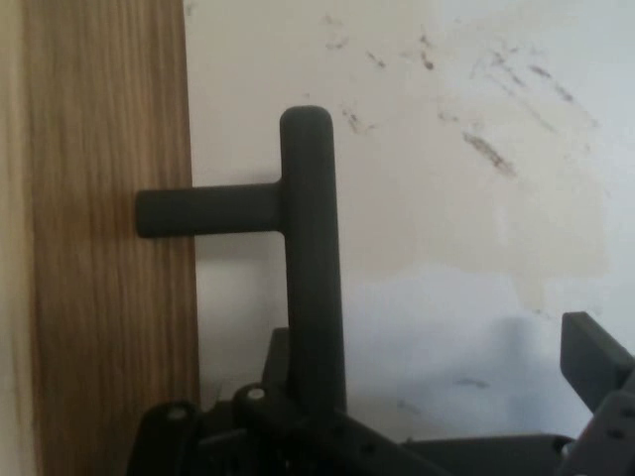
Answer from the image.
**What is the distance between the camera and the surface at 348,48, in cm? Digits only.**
23.3

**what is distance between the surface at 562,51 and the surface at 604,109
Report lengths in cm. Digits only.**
2.7

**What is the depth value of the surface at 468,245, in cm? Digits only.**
22.6

